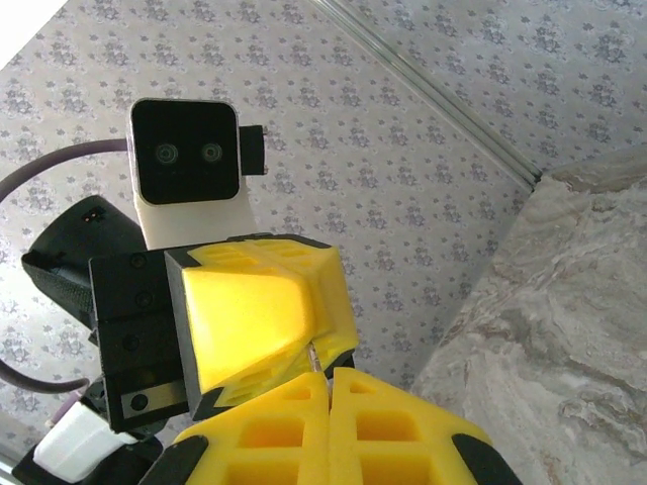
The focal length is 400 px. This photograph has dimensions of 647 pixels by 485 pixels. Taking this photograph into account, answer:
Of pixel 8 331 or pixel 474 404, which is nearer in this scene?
pixel 474 404

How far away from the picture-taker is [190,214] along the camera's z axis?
16.0 centimetres

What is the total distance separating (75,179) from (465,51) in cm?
72.8

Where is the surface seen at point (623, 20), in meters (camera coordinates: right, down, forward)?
(0.368, -0.274, 0.484)

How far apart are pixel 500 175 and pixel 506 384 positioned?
487 mm

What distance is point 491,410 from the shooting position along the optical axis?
545mm

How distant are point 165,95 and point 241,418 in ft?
2.558

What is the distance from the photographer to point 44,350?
663mm

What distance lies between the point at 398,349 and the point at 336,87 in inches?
21.61

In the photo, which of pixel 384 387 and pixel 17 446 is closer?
pixel 384 387

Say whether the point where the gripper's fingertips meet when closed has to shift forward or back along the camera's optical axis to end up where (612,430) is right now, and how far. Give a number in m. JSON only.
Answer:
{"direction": "forward", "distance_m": 0.304}

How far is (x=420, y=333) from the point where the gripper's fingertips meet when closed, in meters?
0.764

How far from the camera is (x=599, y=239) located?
57.2 centimetres

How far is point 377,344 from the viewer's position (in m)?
0.796

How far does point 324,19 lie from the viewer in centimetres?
80.1

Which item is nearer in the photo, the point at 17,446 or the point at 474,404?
the point at 474,404

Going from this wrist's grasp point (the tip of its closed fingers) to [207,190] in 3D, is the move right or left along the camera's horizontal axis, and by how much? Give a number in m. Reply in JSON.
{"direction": "left", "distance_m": 0.050}

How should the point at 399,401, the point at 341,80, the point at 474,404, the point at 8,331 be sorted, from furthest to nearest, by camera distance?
the point at 341,80 → the point at 8,331 → the point at 474,404 → the point at 399,401

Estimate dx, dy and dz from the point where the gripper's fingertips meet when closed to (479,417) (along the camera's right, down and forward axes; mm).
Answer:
(217, 213, 461)

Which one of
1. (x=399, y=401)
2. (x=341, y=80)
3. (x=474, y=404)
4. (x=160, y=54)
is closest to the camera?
(x=399, y=401)

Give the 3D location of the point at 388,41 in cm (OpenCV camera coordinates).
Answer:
(12.9, -40.8, 79.9)

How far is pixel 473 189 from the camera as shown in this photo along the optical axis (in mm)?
853

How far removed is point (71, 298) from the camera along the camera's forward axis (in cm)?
20.7

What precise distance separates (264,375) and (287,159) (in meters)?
0.712

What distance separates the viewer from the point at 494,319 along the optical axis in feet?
2.178

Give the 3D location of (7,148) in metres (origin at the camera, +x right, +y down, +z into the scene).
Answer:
(-0.545, -0.161, 0.669)

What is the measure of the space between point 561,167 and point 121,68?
86.6 centimetres
